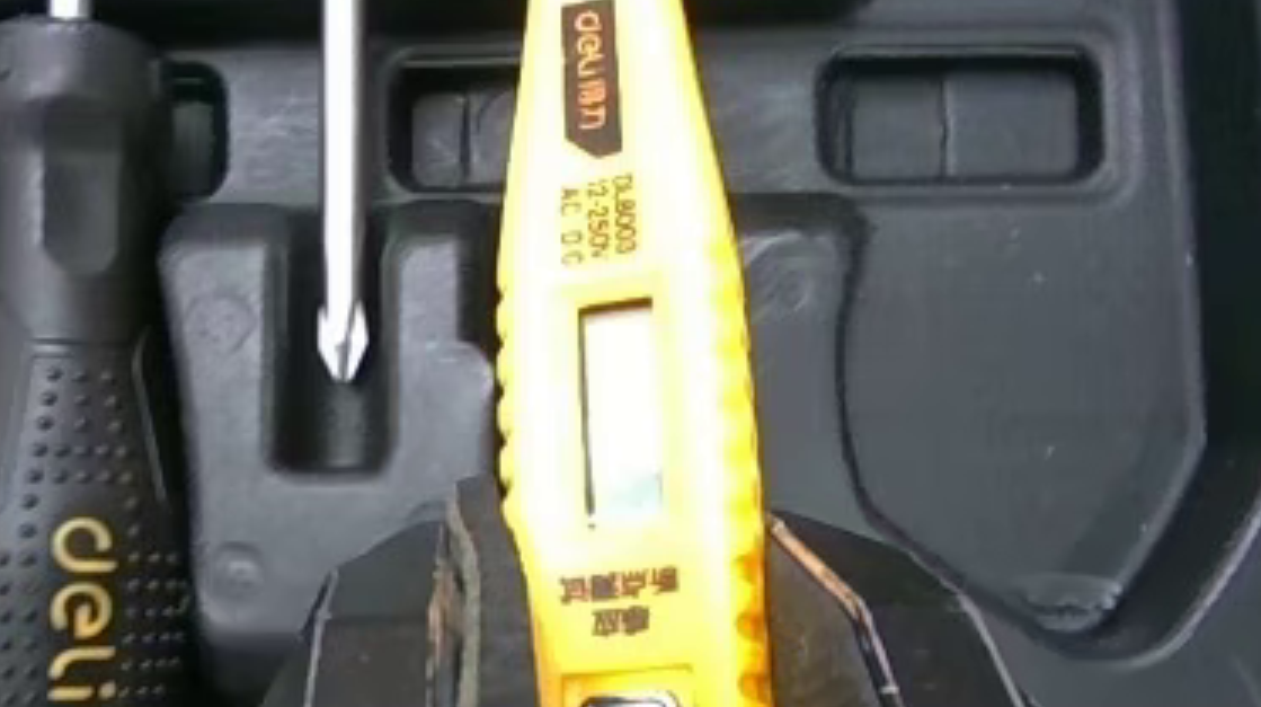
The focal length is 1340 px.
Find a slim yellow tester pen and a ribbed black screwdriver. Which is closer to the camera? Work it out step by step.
Slim yellow tester pen: at (616, 285), depth ≈ 9.9 cm
Ribbed black screwdriver: at (62, 522), depth ≈ 12.5 cm
Depths: 9.9 < 12.5
Closer: slim yellow tester pen
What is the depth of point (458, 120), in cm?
14.4
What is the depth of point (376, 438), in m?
0.133
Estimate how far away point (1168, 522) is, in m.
0.132
